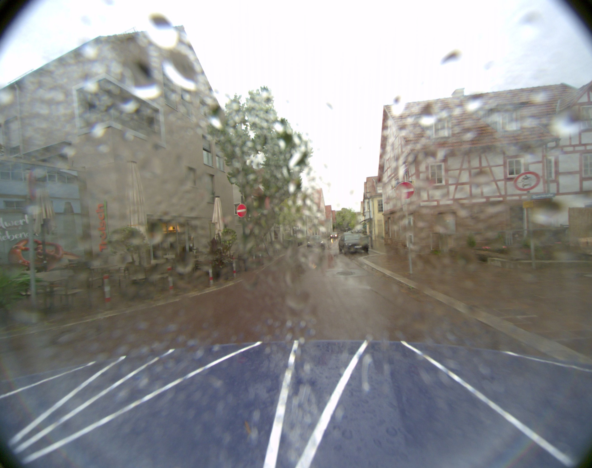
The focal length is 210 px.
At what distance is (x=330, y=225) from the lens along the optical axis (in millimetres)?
74914

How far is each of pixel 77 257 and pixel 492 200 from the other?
21851 mm

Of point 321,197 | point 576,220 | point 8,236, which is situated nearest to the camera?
point 8,236

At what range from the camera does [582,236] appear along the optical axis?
9543 millimetres

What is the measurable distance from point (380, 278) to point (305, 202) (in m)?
41.9

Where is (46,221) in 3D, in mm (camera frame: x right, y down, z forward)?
(-9806, -593, 8132)

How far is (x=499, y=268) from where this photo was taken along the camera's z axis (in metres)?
6.93

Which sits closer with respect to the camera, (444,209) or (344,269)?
(344,269)

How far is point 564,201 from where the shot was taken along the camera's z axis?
11936 millimetres

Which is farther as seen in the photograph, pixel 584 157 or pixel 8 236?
pixel 584 157

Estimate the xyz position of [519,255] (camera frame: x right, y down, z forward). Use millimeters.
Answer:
(8126, 710, 7592)

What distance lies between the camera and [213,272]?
730 cm

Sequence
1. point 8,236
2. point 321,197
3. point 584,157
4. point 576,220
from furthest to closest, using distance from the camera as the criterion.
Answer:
point 321,197 → point 584,157 → point 576,220 → point 8,236

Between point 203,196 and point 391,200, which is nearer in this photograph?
point 203,196

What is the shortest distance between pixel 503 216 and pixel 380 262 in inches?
291

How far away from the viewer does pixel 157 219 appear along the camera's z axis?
12.0 meters

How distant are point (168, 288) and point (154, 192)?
777cm

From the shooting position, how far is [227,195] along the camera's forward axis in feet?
60.5

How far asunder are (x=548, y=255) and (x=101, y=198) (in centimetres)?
1908

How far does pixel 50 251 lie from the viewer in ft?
31.7

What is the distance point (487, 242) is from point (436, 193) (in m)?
3.76

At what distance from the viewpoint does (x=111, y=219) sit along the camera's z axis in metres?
10.2

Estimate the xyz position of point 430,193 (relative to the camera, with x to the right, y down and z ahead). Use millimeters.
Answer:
(7415, -2394, 11571)
